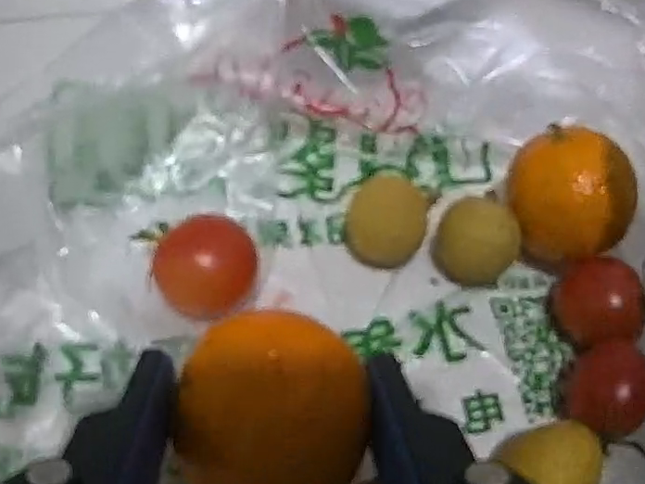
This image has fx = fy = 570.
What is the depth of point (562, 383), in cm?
14.2
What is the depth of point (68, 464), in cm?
7.6
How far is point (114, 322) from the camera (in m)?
0.149
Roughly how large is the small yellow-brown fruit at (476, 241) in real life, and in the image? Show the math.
Physical size: about 2.6 cm
Edge pixels: (476, 197), (476, 286)
Size in the image = 286 - 197 = 89 px
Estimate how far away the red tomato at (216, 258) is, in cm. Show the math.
Physical size: about 2.7 cm
Edge pixels: (162, 295), (249, 237)
Size in the image = sqrt((249 - 162)^2 + (295 - 237)^2) = 105 px
Distance = focal length * physical size / size in the image = 570 * 2.7 / 105 = 14.7 cm
